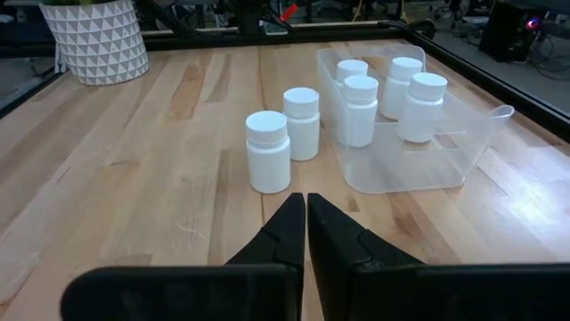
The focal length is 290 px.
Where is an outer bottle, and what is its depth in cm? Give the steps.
Position in the image: (268, 143)
Edge pixels: (267, 110), (269, 192)
Apparent size = √((269 - 267)² + (192 - 110)²) = 82 px
Real size ≈ 7.7 cm
Distance = focal length · real size / apparent size = 290 · 7.7 / 82 = 27.2 cm
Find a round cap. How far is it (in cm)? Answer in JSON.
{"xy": [428, 84], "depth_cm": 30.3}
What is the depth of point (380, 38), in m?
0.708
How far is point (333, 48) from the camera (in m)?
0.659
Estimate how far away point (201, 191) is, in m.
0.285
